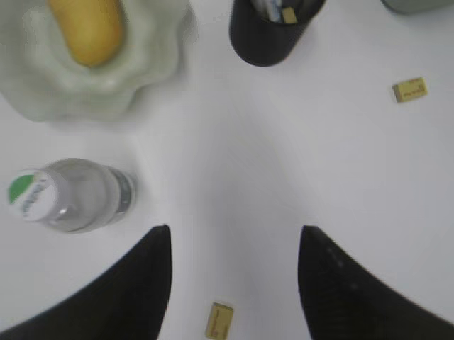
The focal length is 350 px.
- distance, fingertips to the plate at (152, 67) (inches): 10.7
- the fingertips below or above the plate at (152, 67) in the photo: below
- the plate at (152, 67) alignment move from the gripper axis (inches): left 3.1, up 1.3
